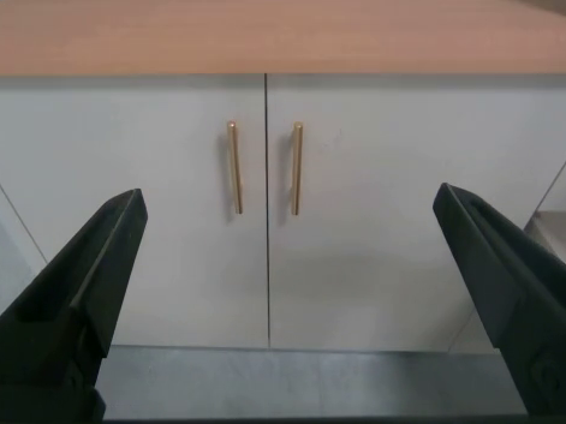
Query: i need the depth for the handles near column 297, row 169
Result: Approximately 51.4 centimeters
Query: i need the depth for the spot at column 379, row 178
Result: Approximately 54.4 centimeters
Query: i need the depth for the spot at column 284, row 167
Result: Approximately 52.7 centimeters
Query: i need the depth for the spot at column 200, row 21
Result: Approximately 49.7 centimeters
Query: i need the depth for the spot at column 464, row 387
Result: Approximately 94.0 centimeters
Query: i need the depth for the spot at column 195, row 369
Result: Approximately 93.4 centimeters
